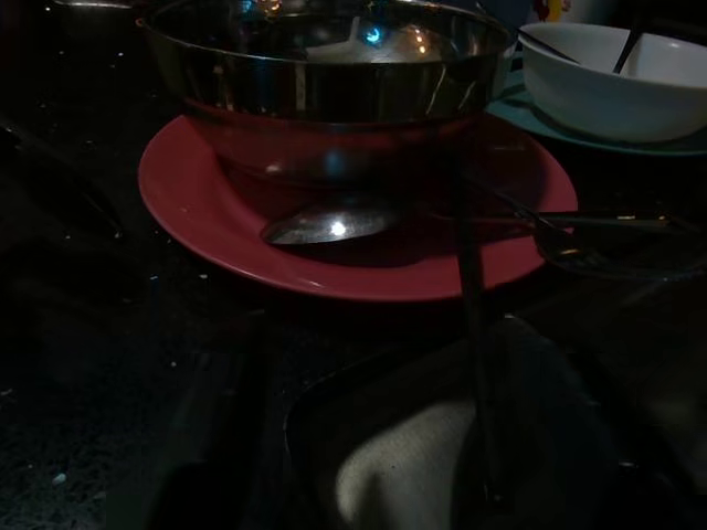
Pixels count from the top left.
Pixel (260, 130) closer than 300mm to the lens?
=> yes
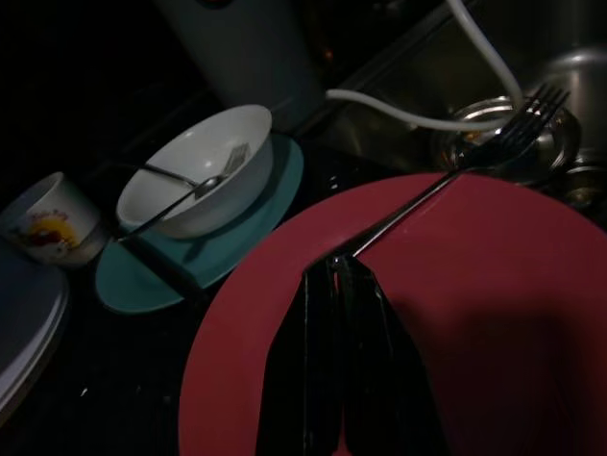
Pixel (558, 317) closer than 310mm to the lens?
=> yes
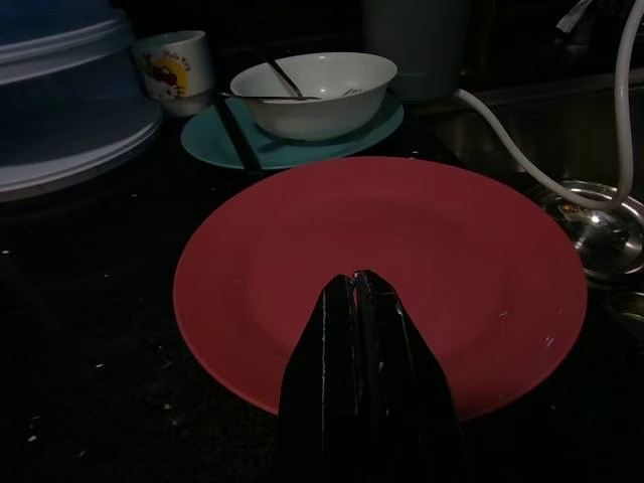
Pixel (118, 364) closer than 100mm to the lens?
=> no
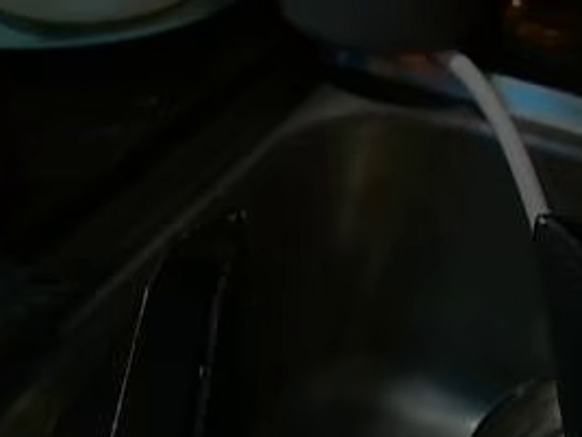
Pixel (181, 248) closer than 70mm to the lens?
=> no
